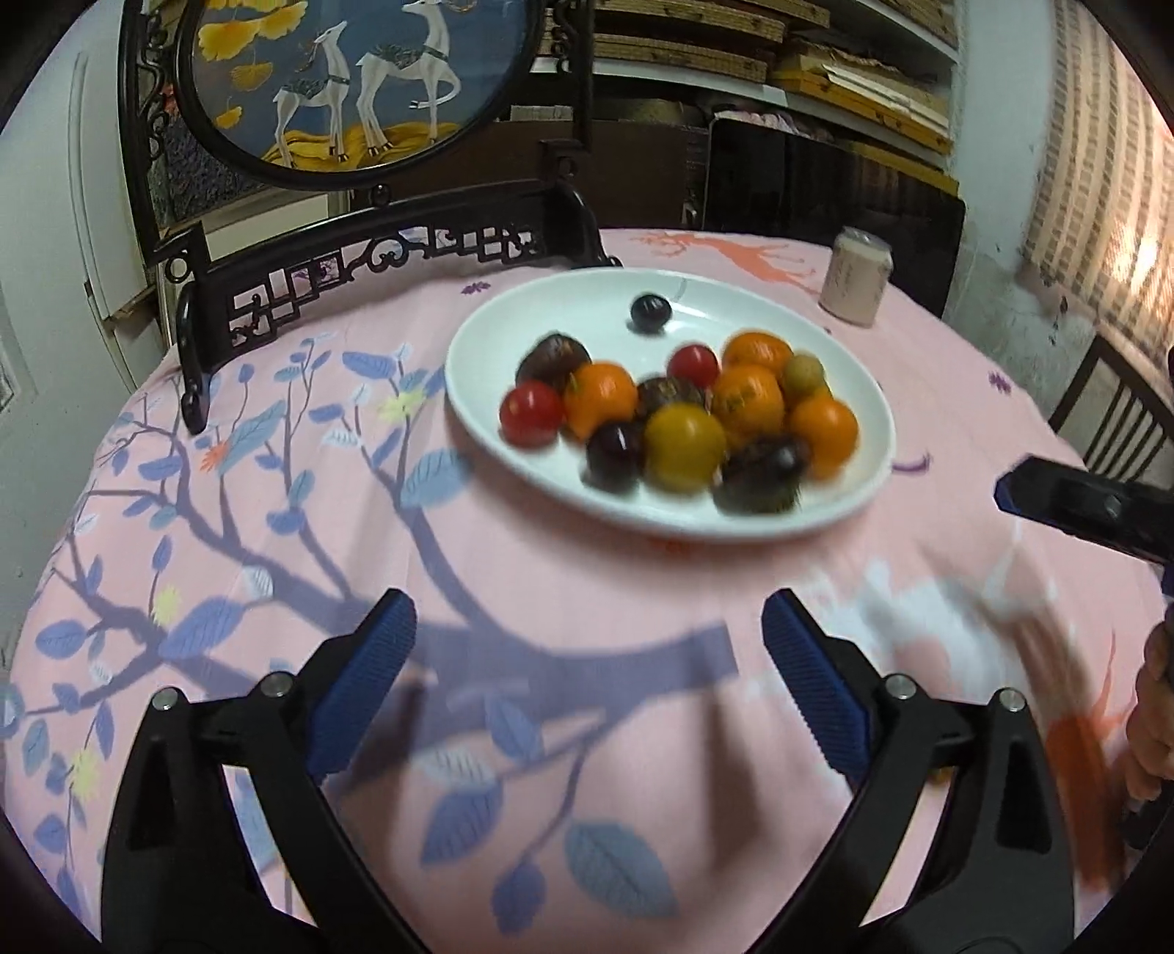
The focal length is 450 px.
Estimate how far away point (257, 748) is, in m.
0.048
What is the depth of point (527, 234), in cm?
39.8
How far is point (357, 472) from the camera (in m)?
0.206
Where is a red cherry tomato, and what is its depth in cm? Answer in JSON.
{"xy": [532, 415], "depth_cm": 19.7}
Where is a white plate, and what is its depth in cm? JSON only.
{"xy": [585, 303], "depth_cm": 31.3}
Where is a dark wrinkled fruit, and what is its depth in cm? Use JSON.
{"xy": [556, 356], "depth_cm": 21.1}
